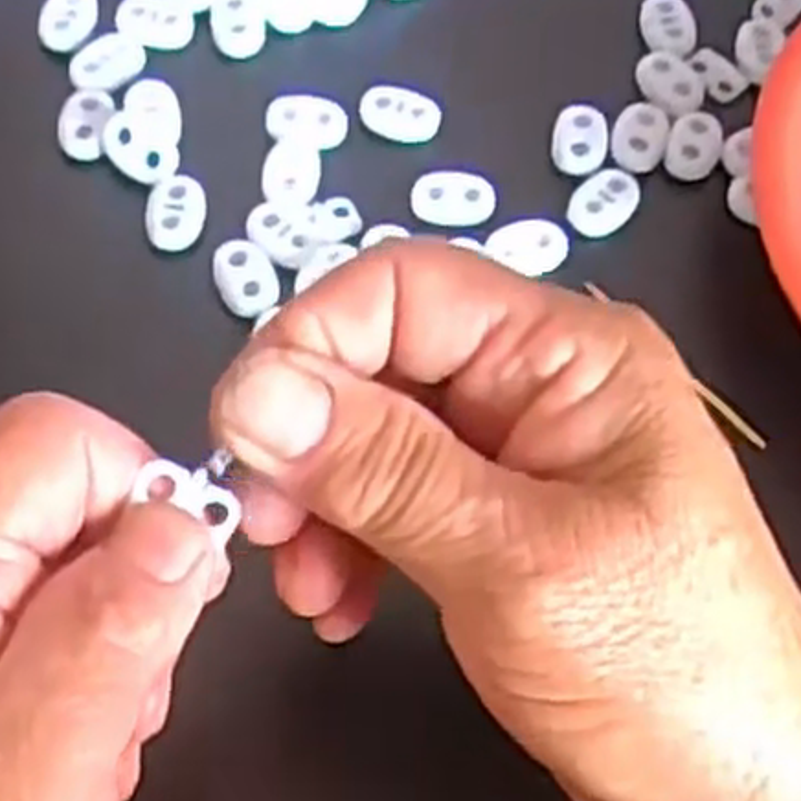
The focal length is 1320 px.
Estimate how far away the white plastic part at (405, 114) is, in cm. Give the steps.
Opposite edges: (358, 107), (440, 125)
Real size ≈ 2.4 cm
Size in pixels = √((440 - 358)² + (125 - 107)²) = 84 px
Depth = focal length × real size / size in pixels = 1320 × 2.4 / 84 = 37.7 cm
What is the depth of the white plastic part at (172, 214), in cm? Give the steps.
Opposite edges: (175, 175), (175, 253)
Real size ≈ 2.1 cm
Size in pixels = 253 - 175 = 78 px
Depth = focal length × real size / size in pixels = 1320 × 2.1 / 78 = 35.5 cm
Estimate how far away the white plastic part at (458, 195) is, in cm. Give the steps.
Opposite edges: (409, 199), (496, 199)
Real size ≈ 2.4 cm
Size in pixels = 496 - 409 = 87 px
Depth = focal length × real size / size in pixels = 1320 × 2.4 / 87 = 36.4 cm
